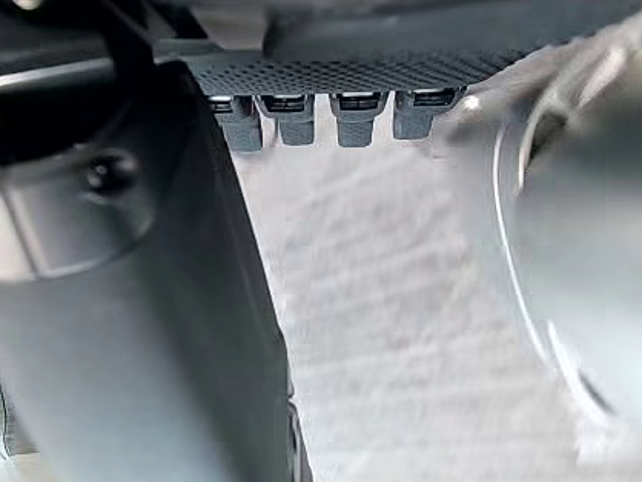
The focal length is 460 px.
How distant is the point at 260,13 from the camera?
61 mm

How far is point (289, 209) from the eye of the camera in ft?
2.563

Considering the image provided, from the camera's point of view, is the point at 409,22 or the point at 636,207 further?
the point at 636,207

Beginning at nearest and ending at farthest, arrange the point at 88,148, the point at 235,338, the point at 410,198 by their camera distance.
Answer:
the point at 88,148, the point at 235,338, the point at 410,198

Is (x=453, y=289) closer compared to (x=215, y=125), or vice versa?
(x=215, y=125)

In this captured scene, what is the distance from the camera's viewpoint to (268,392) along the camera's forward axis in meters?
0.078

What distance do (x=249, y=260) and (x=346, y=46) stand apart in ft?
0.121

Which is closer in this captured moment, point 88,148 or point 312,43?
point 88,148

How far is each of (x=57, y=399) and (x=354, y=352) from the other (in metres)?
0.806

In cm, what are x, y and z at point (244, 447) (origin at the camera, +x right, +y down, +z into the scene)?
(-1.2, 3.2, 7.3)

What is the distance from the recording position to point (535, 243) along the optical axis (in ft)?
0.550

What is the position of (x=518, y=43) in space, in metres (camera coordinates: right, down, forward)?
(0.030, -0.030, 0.069)

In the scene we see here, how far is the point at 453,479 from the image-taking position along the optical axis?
0.844m

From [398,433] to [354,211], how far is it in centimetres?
43.1

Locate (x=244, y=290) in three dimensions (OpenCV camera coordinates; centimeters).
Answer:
(-1.2, 0.8, 7.1)

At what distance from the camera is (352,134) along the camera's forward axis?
13.8 cm

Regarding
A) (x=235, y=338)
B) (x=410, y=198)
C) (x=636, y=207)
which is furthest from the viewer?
(x=410, y=198)

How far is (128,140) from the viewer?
50mm

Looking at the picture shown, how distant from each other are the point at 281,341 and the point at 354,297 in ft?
2.315

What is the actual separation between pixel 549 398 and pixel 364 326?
29.7 centimetres

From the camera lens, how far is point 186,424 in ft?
0.209

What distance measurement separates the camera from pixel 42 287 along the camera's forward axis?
0.051m

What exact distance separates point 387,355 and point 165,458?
77.1 centimetres
